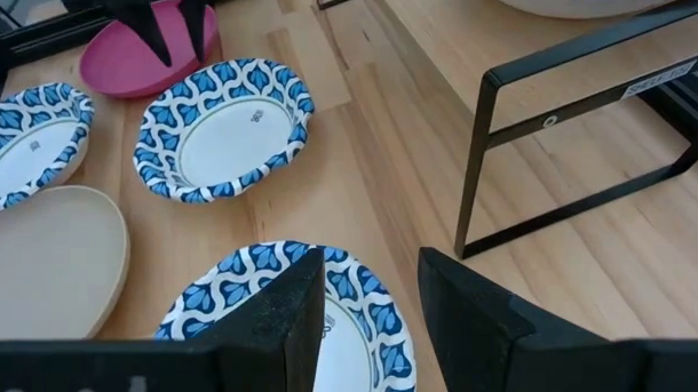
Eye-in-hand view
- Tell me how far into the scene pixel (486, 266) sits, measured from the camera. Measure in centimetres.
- 29.5 centimetres.
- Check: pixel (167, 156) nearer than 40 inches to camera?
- Yep.
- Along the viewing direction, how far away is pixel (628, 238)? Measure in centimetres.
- 29.0 centimetres.
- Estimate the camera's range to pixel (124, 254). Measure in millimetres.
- 314 millimetres.
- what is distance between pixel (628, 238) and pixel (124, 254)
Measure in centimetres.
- 41.3 centimetres.
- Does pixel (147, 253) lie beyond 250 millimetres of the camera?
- Yep.
